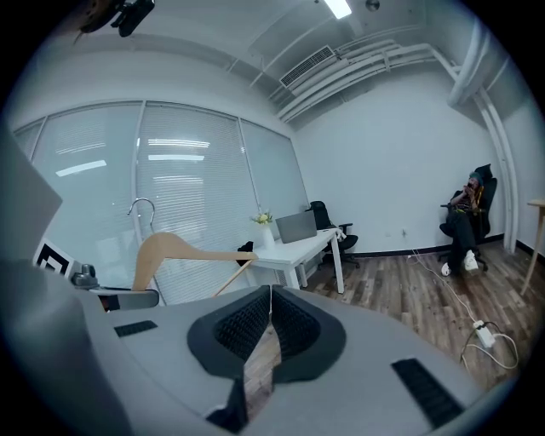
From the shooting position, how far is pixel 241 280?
1128 mm

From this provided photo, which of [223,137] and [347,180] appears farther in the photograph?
[347,180]

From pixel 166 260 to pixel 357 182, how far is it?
2492 millimetres

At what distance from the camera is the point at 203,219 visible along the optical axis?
3.238 ft

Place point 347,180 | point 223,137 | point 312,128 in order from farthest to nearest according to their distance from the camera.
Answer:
point 312,128
point 347,180
point 223,137

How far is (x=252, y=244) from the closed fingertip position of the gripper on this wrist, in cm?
102.8

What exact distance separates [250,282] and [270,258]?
0.468 m

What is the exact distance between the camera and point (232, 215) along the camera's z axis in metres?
1.176

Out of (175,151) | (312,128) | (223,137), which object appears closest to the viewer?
(175,151)

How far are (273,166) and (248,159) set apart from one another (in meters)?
0.435

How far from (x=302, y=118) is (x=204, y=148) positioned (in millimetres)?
2142

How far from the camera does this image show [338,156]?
1.889 m

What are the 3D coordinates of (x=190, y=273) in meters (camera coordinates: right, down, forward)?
(-0.635, 0.424, 0.843)

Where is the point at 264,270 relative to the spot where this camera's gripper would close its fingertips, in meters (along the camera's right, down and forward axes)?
(-0.086, 0.508, 1.224)

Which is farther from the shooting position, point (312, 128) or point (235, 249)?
point (312, 128)

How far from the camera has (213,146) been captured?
111.8 cm

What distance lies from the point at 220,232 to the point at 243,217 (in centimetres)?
28.8

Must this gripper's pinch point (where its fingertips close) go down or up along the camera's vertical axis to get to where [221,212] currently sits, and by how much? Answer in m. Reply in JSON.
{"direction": "up", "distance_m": 0.108}

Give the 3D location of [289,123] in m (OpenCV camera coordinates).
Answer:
(0.325, -1.920, 2.245)

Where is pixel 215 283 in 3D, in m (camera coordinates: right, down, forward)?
(-0.488, 0.551, 0.959)

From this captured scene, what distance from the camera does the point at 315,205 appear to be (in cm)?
204.6

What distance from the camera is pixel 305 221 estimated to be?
1.128 metres

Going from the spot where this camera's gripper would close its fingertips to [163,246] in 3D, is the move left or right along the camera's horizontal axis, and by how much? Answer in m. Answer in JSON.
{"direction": "left", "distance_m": 0.172}

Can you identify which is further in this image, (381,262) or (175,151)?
(381,262)

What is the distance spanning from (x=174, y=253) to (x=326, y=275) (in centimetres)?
198.9

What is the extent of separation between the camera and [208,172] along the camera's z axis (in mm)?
1060

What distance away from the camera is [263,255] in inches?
36.21
